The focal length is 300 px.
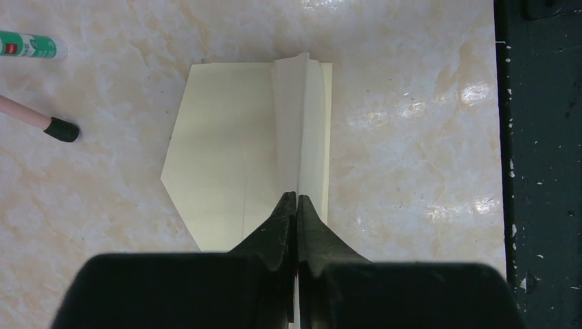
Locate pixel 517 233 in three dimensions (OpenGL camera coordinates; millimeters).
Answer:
(216, -67, -285)

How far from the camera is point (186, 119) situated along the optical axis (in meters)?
0.290

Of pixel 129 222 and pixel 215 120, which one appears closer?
pixel 215 120

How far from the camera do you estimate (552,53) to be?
0.775 feet

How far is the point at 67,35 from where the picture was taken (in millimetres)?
280

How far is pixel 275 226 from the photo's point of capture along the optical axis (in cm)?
9.8

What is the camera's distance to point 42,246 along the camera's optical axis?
0.361 m

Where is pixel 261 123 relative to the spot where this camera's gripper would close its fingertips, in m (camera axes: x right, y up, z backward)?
(-0.032, 0.059, -0.134)

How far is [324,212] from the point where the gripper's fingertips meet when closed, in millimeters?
159

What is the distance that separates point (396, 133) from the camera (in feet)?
0.890

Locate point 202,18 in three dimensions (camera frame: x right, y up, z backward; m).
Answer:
(-0.082, 0.130, -0.261)

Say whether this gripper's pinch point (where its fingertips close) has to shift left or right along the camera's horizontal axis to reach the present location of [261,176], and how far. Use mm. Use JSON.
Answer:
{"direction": "left", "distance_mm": 35}

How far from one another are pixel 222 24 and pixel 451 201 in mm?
269

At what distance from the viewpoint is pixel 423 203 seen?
0.944 feet

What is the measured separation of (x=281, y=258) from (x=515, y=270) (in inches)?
12.95

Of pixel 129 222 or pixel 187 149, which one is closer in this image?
pixel 187 149

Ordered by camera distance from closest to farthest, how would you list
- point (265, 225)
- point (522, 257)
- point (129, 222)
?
1. point (265, 225)
2. point (522, 257)
3. point (129, 222)

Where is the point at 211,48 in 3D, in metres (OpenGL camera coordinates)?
(-0.076, 0.106, -0.268)

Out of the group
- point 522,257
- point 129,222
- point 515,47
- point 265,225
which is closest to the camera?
point 265,225

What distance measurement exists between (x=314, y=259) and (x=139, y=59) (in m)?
0.286

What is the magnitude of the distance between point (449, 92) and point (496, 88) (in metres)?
0.038

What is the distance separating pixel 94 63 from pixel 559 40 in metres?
0.408

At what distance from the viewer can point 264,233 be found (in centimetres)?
9.3

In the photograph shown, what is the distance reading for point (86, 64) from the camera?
0.287 meters

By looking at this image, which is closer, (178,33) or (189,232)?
(178,33)

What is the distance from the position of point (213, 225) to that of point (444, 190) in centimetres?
23.8

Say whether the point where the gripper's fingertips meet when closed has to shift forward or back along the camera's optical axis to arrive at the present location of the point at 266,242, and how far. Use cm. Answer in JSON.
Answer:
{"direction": "back", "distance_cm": 6.4}
